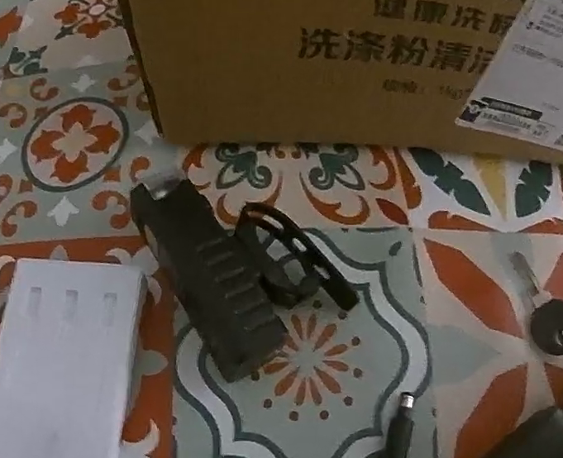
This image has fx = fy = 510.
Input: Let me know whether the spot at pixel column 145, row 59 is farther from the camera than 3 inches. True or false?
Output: True
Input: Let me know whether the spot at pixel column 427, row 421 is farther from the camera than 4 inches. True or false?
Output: True
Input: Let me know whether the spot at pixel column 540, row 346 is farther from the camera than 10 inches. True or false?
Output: False
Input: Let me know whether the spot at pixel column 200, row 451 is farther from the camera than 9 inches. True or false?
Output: False
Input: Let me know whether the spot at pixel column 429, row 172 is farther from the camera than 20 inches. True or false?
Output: False
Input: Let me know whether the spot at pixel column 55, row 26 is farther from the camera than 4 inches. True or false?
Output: True
